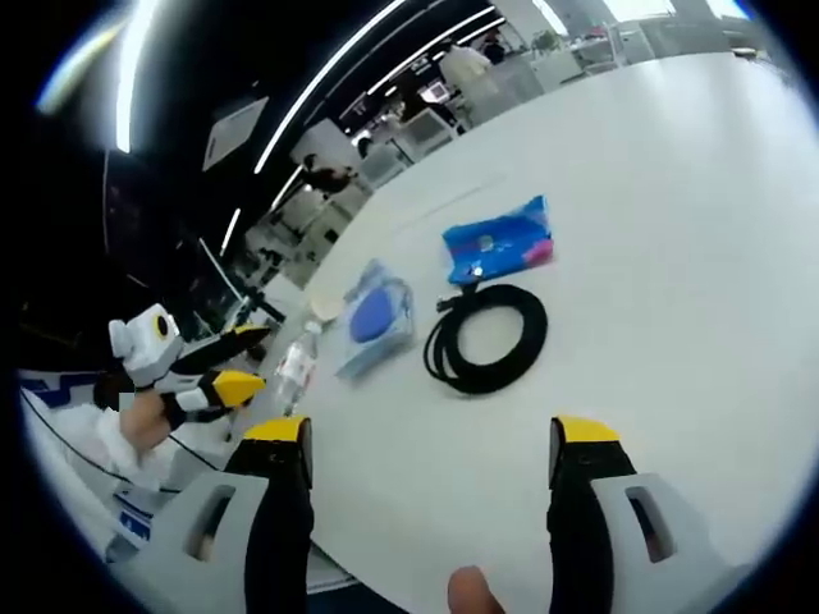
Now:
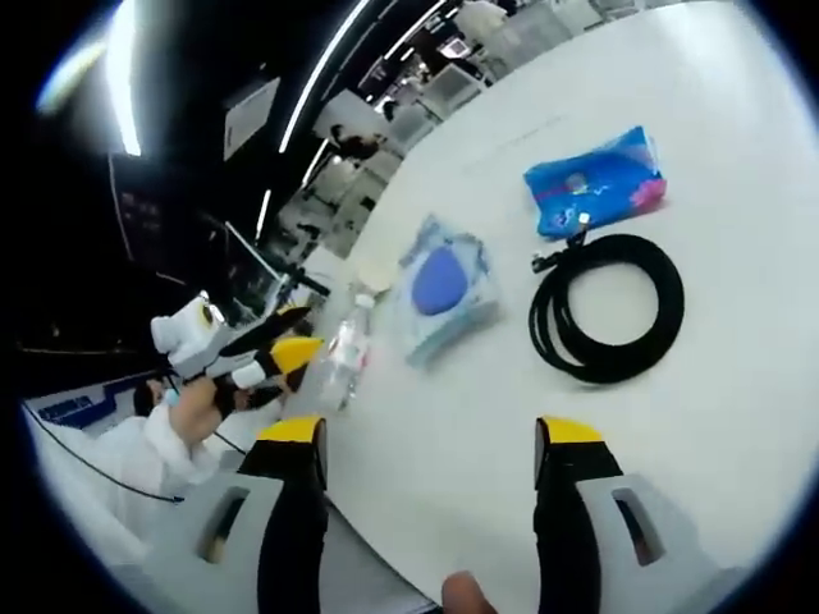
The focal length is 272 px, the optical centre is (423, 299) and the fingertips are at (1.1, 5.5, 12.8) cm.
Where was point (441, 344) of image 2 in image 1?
[366, 365]
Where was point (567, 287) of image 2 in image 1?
[460, 323]
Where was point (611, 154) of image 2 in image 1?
[516, 218]
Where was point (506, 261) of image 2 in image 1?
[422, 302]
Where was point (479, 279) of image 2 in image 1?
[400, 315]
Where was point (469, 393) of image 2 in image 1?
[382, 402]
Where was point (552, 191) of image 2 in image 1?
[464, 248]
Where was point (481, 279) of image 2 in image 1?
[401, 315]
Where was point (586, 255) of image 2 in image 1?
[479, 299]
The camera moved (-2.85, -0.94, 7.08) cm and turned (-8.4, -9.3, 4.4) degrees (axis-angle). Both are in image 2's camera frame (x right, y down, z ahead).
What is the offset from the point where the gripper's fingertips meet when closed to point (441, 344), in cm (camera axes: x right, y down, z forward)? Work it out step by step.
In image 1: (366, 365)
Lens distortion: too large to triangulate
Depth ~ 26.8 cm
Right of the camera = (x - centre x) * depth / focal length = (441 - 423) * 26.8 / 272 = 1.8 cm
Down from the camera = (y - centre y) * depth / focal length = (344 - 299) * 26.8 / 272 = 4.4 cm
From the fingertips = (right, down, depth) - fingertips = (1.8, 4.4, 26.8) - (1.1, 5.5, 12.8) = (0.7, -1.1, 14.0) cm
Is that point where the fingertips would close? no
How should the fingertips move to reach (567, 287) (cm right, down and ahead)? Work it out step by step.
In image 1: (460, 323)
Lens distortion: too large to triangulate
Depth ~ 17.5 cm
Right of the camera ~ 10.3 cm
Down from the camera ~ -0.9 cm
From the fingertips = (right, down, depth) - fingertips = (10.3, -0.9, 17.5) - (1.1, 5.5, 12.8) = (9.2, -6.4, 4.7) cm
Is that point where the fingertips would close? no
